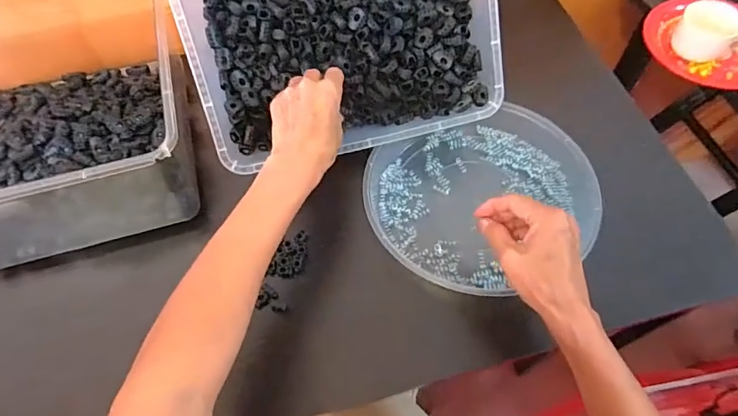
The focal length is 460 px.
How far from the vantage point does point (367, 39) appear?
1.610 ft

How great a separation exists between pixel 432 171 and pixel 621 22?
0.52m

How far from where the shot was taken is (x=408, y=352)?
1.744 feet

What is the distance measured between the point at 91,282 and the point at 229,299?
0.28m

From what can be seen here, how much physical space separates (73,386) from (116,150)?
243 millimetres

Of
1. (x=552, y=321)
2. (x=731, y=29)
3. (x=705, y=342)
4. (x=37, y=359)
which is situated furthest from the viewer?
(x=705, y=342)

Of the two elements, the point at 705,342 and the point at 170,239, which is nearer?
the point at 170,239

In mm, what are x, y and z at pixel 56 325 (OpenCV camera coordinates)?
(-327, 123, 486)

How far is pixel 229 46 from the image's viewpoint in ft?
1.56

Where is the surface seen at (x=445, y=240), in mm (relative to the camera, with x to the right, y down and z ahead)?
(80, 34, 487)

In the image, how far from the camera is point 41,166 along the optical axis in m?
0.48

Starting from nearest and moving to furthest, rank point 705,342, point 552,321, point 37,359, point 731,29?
point 552,321, point 37,359, point 731,29, point 705,342

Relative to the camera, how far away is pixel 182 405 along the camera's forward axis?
0.28 m

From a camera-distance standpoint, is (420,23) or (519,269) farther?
(420,23)

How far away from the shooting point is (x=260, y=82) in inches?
19.24

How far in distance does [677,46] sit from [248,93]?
547 mm

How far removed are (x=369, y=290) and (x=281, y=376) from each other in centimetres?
13.4

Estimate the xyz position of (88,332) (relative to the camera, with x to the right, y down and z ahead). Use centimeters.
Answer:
(-29.8, 13.3, 49.3)

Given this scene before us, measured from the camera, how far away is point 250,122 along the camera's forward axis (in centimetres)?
47.7

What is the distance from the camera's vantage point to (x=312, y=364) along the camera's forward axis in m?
0.52

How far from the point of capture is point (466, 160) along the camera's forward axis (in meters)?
0.53

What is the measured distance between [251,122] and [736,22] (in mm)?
587

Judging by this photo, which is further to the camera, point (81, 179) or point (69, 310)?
point (69, 310)
